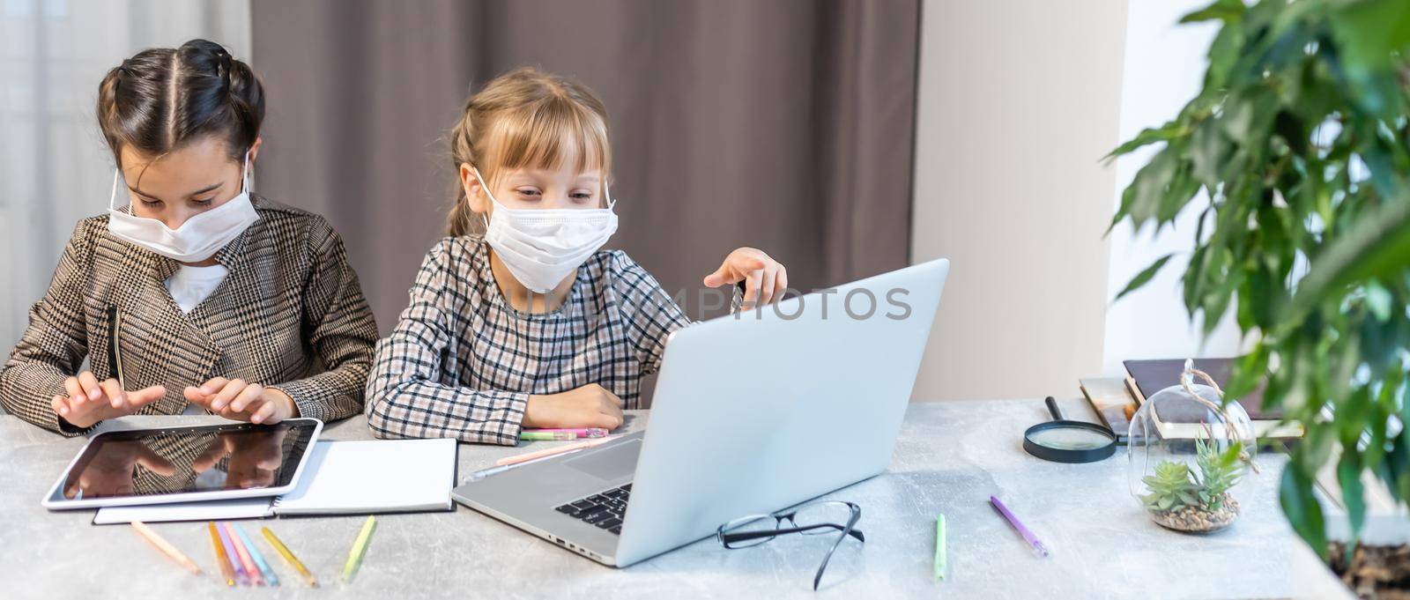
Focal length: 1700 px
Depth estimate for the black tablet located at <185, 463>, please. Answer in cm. Around 146 cm.
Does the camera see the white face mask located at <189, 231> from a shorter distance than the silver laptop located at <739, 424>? No
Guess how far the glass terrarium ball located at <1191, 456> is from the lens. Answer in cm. The camera is 143 cm from the glass terrarium ball located at <1191, 456>.
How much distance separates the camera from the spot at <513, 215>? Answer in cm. Estimated at 173 cm.
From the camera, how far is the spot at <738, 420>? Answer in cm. 128 cm.
